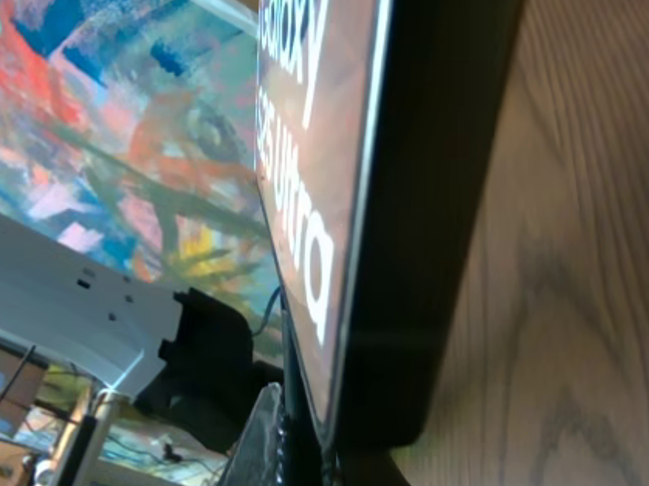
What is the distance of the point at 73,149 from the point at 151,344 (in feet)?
2.828

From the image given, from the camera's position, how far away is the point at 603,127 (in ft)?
1.053

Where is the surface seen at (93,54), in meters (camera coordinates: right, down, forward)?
(-0.405, -0.330, 0.848)

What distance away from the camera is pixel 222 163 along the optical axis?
1008 millimetres

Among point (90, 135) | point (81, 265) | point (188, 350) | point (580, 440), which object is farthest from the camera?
point (90, 135)

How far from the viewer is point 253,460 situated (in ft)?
0.219

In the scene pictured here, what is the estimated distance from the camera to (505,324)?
0.318m

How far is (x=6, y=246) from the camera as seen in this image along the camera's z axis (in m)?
0.282

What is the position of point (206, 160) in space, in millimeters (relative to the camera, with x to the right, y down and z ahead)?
(-240, -168, 1005)

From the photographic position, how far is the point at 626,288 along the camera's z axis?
26.1 centimetres

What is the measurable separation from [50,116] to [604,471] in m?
1.059

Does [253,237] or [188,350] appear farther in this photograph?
[253,237]

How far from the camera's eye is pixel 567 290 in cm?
29.1

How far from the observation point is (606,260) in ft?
0.912

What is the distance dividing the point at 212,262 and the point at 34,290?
993 millimetres

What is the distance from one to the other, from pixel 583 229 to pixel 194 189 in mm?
898

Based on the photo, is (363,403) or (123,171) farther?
(123,171)

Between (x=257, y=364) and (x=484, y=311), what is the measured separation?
168 millimetres

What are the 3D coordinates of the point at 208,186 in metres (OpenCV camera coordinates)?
(-0.250, -0.122, 1.065)

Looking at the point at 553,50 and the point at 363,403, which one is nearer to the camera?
the point at 363,403

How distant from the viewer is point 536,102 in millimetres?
388

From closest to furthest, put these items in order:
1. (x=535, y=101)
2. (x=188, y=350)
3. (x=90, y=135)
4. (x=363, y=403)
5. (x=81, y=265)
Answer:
(x=363, y=403), (x=81, y=265), (x=188, y=350), (x=535, y=101), (x=90, y=135)

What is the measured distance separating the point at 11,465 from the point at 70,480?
209.5 centimetres
